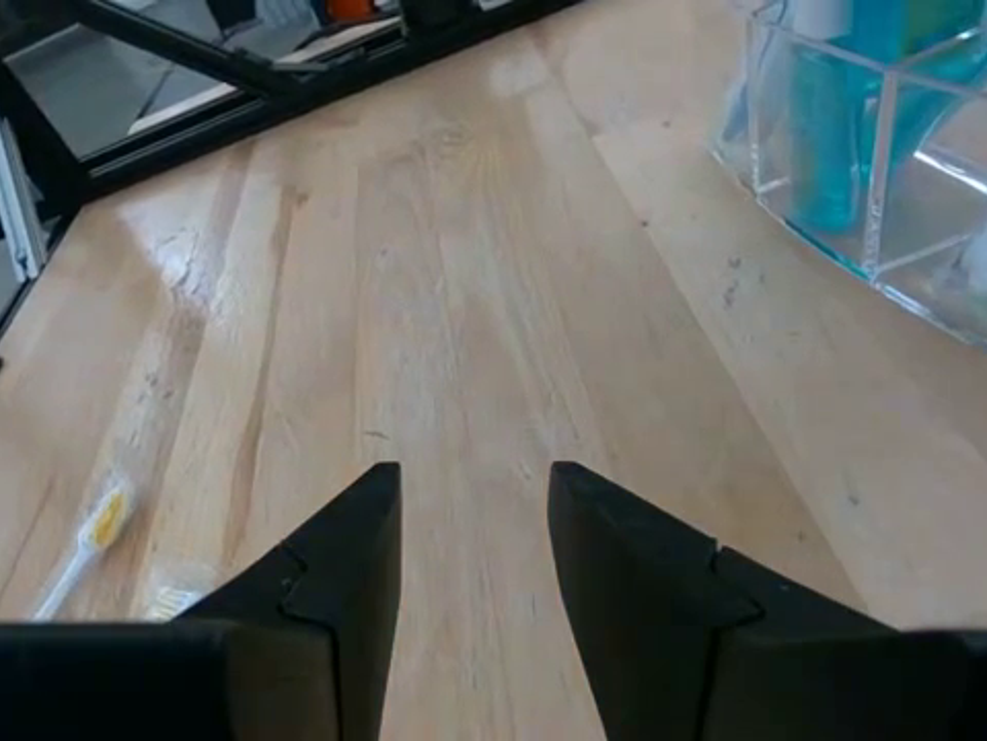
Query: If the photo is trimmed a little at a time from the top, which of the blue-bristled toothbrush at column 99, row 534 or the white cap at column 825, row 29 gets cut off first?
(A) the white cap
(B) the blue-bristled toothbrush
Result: (A)
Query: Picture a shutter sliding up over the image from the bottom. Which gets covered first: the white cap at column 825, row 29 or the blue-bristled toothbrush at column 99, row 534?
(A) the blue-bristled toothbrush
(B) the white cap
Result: (A)
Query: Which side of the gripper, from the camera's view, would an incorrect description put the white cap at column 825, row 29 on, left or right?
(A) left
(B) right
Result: (A)
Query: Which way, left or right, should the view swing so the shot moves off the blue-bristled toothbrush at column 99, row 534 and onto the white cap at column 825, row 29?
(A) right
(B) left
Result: (A)
